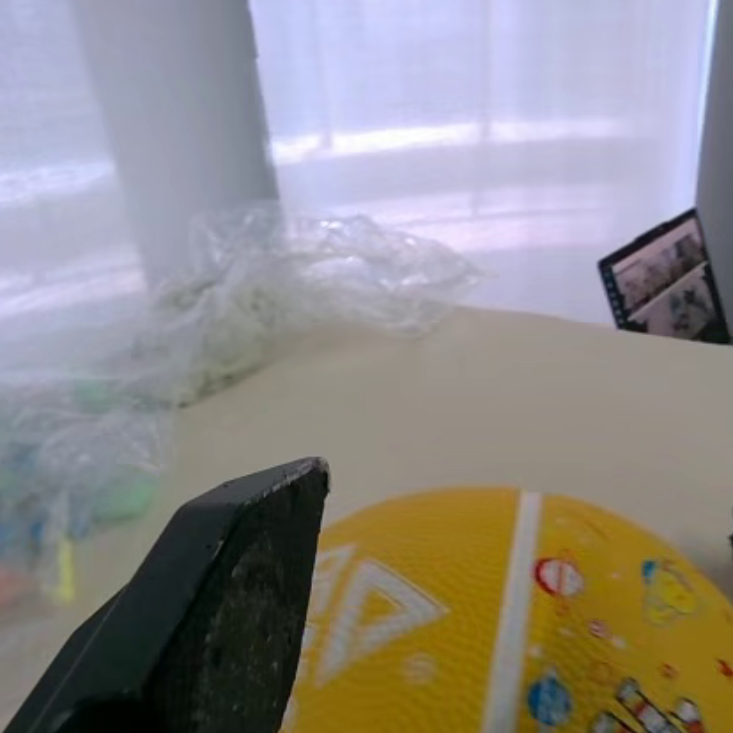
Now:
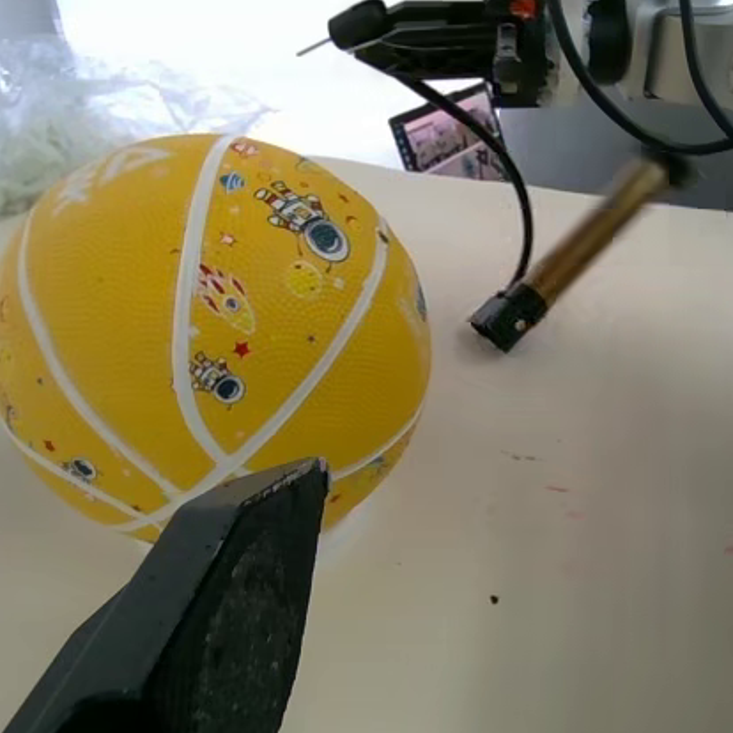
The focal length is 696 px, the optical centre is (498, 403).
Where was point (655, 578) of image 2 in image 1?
out of view
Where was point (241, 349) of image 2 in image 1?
out of view
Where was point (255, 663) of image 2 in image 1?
on the gripper
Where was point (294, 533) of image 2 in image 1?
on the gripper
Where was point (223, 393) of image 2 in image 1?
out of view
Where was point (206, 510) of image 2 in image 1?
on the gripper
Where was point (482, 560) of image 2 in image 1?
out of view
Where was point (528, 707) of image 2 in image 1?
out of view
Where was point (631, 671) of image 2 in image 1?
out of view
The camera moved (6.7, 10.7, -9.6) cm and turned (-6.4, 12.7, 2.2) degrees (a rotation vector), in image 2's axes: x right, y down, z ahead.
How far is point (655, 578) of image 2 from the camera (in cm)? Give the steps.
Match in image 1: out of view, so can't triangulate
Depth ≈ 32.7 cm
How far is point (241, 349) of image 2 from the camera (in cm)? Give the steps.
Match in image 1: out of view, so can't triangulate
Depth ≈ 22.8 cm
